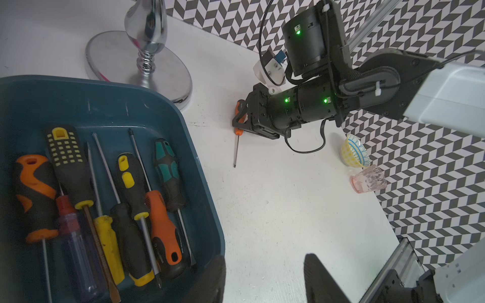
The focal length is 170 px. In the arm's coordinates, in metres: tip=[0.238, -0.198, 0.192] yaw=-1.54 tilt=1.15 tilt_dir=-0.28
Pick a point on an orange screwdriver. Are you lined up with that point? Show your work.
Orange screwdriver: pixel (238, 130)
Going straight down, the gripper lands at: (186, 269)
Error right in the picture ~ 0.060 m
Error up in the picture ~ 0.241 m
Picture right, in the arm's axes = (cos(yaw), sin(yaw)) = (cos(-1.54), sin(-1.54)) = (0.031, -1.000)
Picture up, in the arm's axes = (-sin(yaw), cos(yaw)) = (1.000, 0.031)
Move = error right * picture right + error up * picture up = 0.060 * (0.031, -1.000) + 0.241 * (1.000, 0.031) = (0.243, -0.053) m
Goal = tip + move = (0.238, -0.198) + (0.243, -0.053) = (0.481, -0.251) m
Length of the move = sqrt(0.243**2 + (-0.053)**2) = 0.249 m
Lined up (within 0.02 m)? 0.249 >= 0.02, so no
